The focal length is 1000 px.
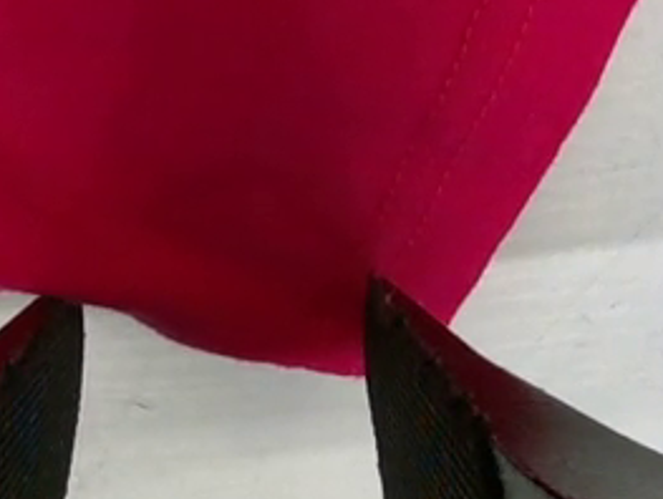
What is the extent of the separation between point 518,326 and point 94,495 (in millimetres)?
83

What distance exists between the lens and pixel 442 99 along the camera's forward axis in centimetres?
13.7

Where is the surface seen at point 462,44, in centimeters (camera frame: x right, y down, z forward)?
(1.7, -2.7, 13.2)

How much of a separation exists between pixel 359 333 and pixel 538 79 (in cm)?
5.1

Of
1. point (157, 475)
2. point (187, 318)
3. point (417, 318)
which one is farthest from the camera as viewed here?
point (157, 475)

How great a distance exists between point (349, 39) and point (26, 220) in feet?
0.170

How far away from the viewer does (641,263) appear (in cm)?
16.9

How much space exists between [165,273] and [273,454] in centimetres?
5.1

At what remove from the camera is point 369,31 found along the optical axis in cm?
12.8

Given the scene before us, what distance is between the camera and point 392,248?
6.05 inches

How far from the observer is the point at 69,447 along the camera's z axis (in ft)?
0.444

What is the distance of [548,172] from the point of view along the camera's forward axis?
6.03 inches

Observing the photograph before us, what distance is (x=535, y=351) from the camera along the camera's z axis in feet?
0.583

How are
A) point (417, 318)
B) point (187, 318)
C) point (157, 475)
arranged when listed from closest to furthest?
point (417, 318)
point (187, 318)
point (157, 475)

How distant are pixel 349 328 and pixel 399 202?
26 millimetres

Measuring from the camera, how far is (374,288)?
0.501 feet

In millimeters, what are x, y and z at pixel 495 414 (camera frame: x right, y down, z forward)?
(15, 15, 97)

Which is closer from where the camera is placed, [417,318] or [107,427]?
[417,318]

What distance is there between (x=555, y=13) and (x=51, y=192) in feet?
0.238

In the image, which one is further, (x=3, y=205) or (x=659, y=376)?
(x=659, y=376)

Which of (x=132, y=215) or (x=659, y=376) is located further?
(x=659, y=376)

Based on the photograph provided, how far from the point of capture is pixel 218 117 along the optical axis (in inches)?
5.24

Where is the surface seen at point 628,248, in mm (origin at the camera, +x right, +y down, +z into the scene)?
(48, 0, 166)
